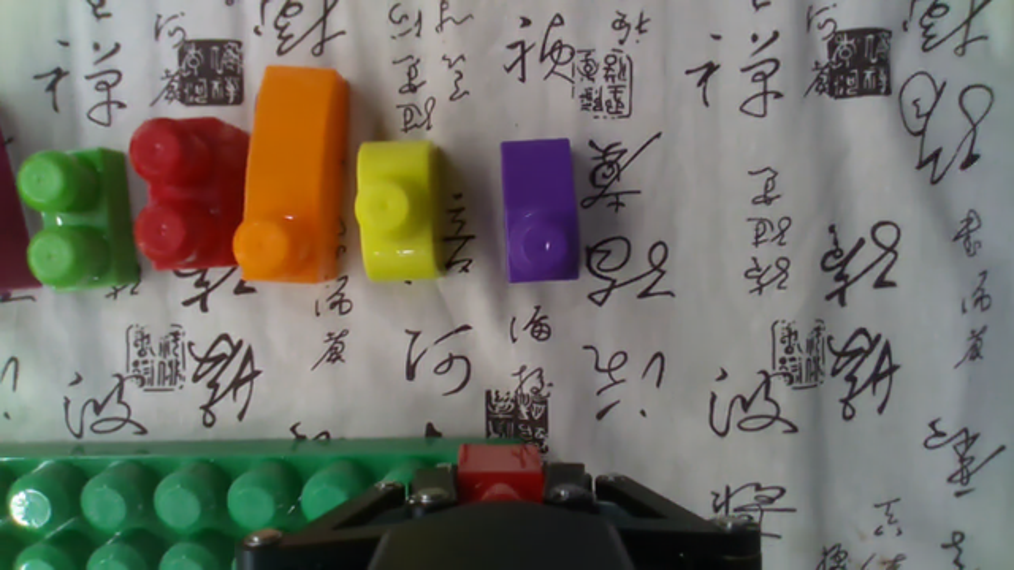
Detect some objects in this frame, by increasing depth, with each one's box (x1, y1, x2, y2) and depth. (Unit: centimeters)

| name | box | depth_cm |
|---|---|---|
| yellow toy block | [355, 141, 442, 280] | 27.8 |
| orange toy block | [233, 66, 349, 283] | 28.1 |
| green building block plate | [0, 439, 486, 570] | 30.1 |
| purple toy block | [501, 139, 580, 283] | 30.5 |
| purple toy block | [0, 131, 40, 291] | 32.0 |

